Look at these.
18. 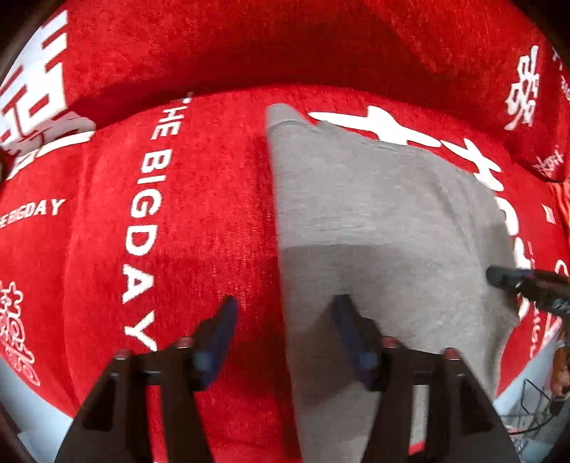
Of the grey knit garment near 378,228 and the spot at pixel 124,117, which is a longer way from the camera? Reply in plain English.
I'd go with the spot at pixel 124,117.
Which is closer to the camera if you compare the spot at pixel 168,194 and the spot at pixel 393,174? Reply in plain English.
I'd say the spot at pixel 393,174.
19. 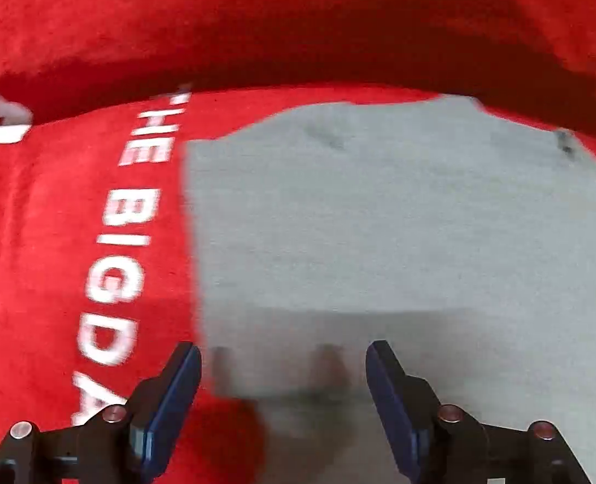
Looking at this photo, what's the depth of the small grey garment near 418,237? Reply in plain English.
It's roughly 172 mm from the lens.
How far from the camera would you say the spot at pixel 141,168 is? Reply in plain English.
It's roughly 207 mm from the lens.
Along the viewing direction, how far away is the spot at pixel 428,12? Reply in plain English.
Looks like 173 mm.
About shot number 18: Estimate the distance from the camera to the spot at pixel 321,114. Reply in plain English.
Its depth is about 221 mm.
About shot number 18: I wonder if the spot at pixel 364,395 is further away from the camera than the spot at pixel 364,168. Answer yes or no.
No
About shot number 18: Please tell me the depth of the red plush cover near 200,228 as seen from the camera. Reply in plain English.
170 mm or so.
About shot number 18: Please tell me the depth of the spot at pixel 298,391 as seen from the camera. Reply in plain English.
About 113 mm.
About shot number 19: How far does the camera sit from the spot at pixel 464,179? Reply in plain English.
Its depth is about 194 mm.
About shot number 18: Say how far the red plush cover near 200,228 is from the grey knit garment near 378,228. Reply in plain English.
It comes to 134 mm.
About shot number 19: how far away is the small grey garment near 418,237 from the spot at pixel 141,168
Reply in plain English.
Looks like 178 mm.
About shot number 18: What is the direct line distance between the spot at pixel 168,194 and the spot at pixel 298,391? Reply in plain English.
That's roughly 188 mm.
